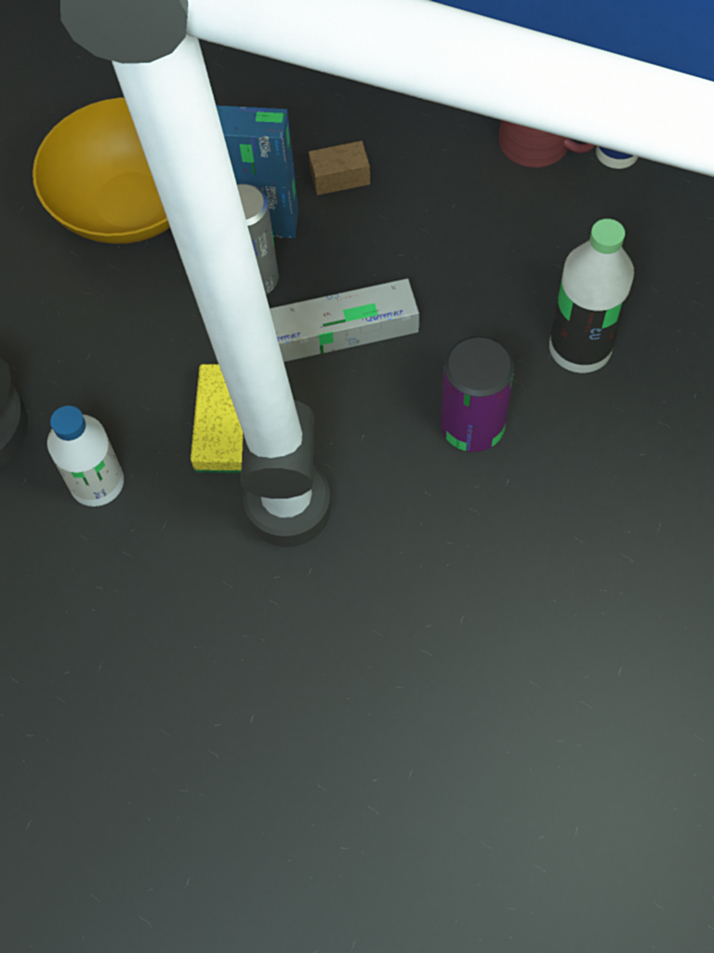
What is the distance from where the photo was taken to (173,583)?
124.4 cm

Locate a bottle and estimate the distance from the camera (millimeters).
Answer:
[591,300], 1216 millimeters

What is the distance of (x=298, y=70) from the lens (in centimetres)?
152.8

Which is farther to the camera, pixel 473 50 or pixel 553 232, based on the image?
pixel 553 232

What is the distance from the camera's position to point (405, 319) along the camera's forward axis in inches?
52.51

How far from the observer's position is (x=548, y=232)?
4.641ft

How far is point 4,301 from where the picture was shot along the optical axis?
139.5 cm

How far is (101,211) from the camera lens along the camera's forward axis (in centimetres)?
143.9

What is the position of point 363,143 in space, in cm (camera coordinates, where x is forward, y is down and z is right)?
(147.7, -38.4, 0.7)

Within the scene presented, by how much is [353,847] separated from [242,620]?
238 mm

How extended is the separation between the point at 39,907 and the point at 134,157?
82.0cm

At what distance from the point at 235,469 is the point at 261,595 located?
135mm

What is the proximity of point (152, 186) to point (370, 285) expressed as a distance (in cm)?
28.2

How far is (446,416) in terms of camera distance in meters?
1.261

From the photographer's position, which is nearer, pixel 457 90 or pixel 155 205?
pixel 457 90

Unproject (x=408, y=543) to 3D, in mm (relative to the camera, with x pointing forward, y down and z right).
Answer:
(1256, 66, 51)

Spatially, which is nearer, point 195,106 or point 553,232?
point 195,106

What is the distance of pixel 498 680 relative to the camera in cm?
119.2
